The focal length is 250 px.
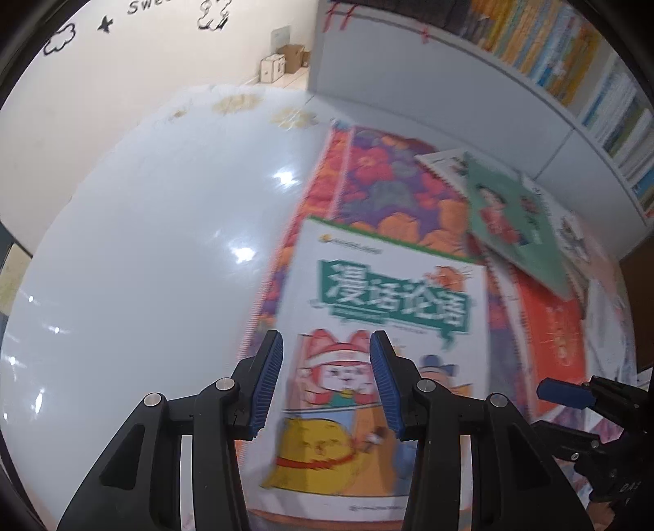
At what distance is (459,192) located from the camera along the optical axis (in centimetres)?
25.4

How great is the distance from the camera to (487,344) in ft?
0.571

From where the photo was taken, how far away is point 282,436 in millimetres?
126

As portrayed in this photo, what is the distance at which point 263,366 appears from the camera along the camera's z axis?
0.092 m

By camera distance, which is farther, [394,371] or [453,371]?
[453,371]

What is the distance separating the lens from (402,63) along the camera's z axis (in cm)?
28.5

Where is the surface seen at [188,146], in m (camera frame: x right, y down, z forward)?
(-0.178, -0.163, 0.264)

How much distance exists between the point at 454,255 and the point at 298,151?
0.205 meters

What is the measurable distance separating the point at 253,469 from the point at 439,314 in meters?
0.170

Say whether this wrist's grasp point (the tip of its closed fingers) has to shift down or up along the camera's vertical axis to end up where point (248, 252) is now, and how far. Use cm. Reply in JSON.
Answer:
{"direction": "up", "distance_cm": 5.0}

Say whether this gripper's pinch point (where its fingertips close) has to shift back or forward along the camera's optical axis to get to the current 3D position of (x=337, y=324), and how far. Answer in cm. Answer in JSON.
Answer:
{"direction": "forward", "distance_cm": 3.4}

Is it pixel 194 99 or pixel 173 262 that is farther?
pixel 194 99

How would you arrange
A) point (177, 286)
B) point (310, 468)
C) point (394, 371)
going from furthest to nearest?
point (177, 286) → point (310, 468) → point (394, 371)

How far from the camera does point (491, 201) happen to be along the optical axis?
0.809ft

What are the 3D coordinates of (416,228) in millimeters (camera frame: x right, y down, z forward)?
(86, -41, 224)

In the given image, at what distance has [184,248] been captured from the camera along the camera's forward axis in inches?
7.46

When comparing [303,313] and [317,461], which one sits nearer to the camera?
[317,461]

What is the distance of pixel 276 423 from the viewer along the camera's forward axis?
129 millimetres

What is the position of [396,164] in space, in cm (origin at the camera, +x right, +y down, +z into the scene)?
(8.3, -12.5, 26.7)

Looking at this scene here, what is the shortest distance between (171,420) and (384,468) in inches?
5.20

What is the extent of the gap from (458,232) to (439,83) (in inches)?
11.07

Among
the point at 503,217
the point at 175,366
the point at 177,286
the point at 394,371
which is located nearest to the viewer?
the point at 394,371

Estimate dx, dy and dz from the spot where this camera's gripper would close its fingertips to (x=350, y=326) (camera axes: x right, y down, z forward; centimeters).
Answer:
(1.7, 0.2, 3.4)

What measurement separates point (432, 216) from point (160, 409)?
0.260 m

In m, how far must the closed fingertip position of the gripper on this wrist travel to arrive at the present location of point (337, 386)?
0.040

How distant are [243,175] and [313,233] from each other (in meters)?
0.111

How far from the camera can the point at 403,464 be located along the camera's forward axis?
124mm
